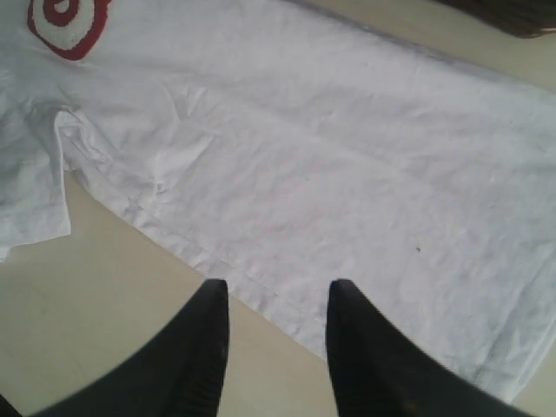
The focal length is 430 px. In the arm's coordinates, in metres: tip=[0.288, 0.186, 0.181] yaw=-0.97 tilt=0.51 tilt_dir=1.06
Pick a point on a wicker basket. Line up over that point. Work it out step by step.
Wicker basket: at (522, 17)
Spot straight below the gripper: (340, 262)
Gap right in the picture ≈ 0.126 m
Gap up in the picture ≈ 0.174 m
Picture right, in the arm's axes = (cos(yaw), sin(yaw)) = (cos(-0.97), sin(-0.97)) = (0.565, -0.825)
Picture up, in the arm's axes = (-sin(yaw), cos(yaw)) = (0.825, 0.565)
Move = gap right × picture right + gap up × picture up = 0.126 × (0.565, -0.825) + 0.174 × (0.825, 0.565) = (0.215, -0.006) m
New position = tip + move = (0.288, 0.186) + (0.215, -0.006) = (0.503, 0.180) m
Length of the move = √(0.215² + (-0.006)²) = 0.215 m
Lined up already (within 0.02 m)? 0.215 ≥ 0.02, so no
